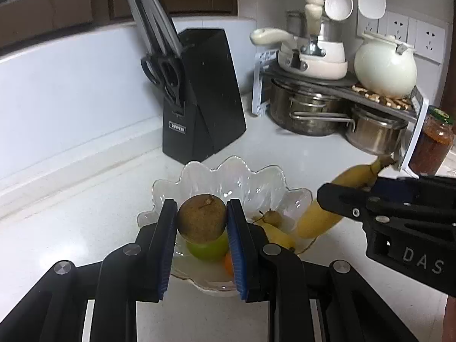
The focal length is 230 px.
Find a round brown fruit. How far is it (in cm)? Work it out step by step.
Position in the image: (203, 220)
Endpoints: (201, 194), (201, 243)
Span in pixels = 243 - 194 = 49 px
Actual span ~ 2.5 cm
Distance from the camera = focal length * actual span / span in pixels = 230 * 2.5 / 49 = 11.7 cm
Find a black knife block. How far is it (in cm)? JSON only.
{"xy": [209, 122], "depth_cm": 40.1}
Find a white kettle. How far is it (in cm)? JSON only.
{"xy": [384, 62], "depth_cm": 33.7}
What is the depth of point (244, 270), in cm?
7.0
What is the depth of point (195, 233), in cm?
10.7
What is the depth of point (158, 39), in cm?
30.8
